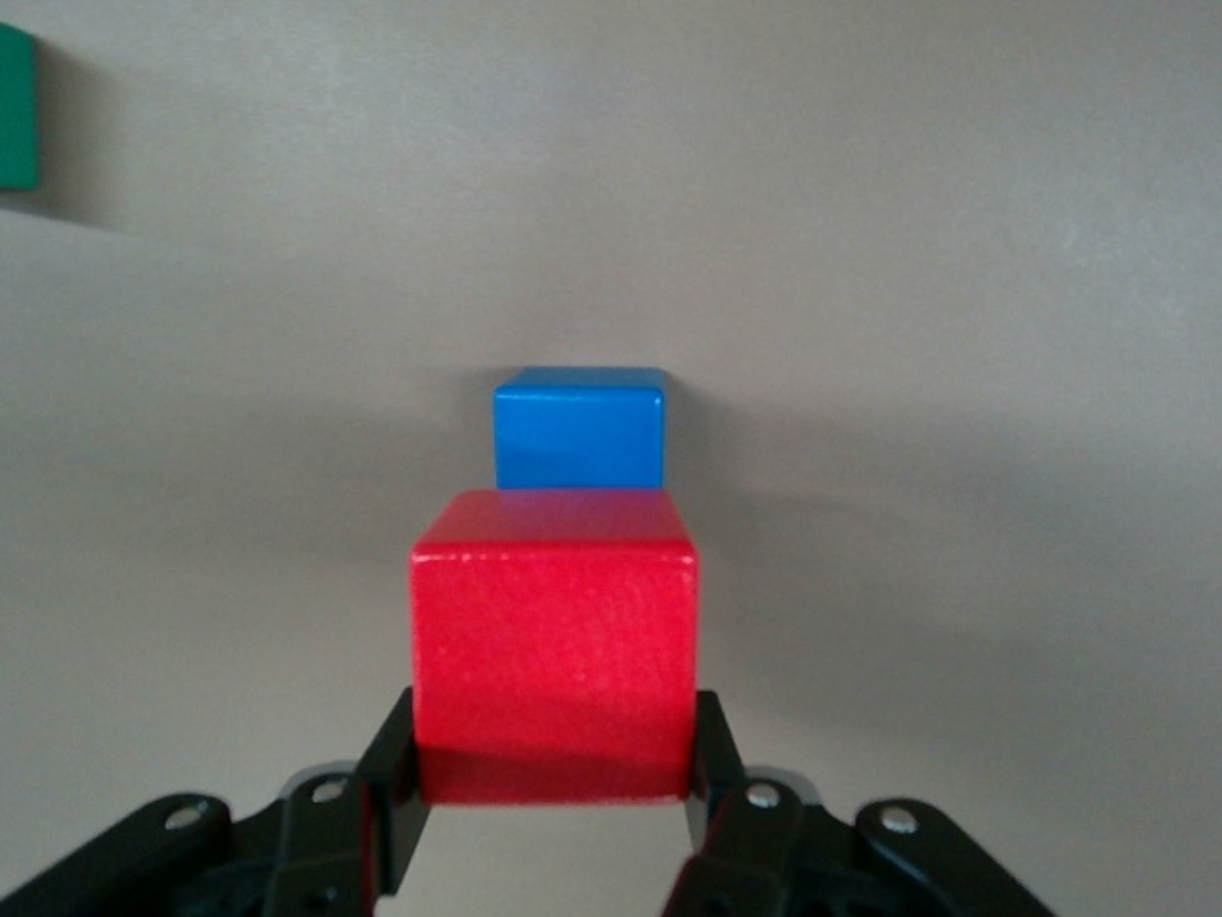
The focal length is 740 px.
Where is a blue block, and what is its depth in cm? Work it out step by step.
Position in the image: (577, 430)
Edge pixels: (493, 427), (665, 427)
Apparent size = 665 - 493 = 172 px
Real size ~ 5.2 cm
Depth = focal length * real size / apparent size = 740 * 5.2 / 172 = 22.4 cm
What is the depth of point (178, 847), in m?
0.102
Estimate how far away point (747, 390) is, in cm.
25.9
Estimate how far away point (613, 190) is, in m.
0.245
